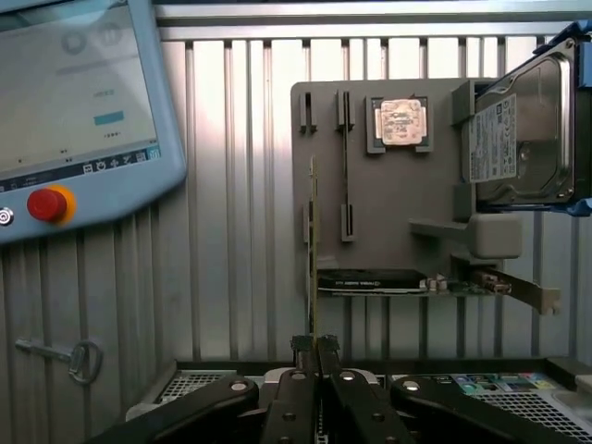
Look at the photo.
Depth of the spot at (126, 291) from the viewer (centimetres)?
37.9 cm
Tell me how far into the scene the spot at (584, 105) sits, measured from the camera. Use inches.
8.5 in
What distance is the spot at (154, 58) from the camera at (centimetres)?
33.7 cm
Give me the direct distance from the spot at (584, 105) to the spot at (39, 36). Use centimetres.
44.6 cm
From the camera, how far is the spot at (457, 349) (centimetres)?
38.0 cm
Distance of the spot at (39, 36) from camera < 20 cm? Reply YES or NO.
NO
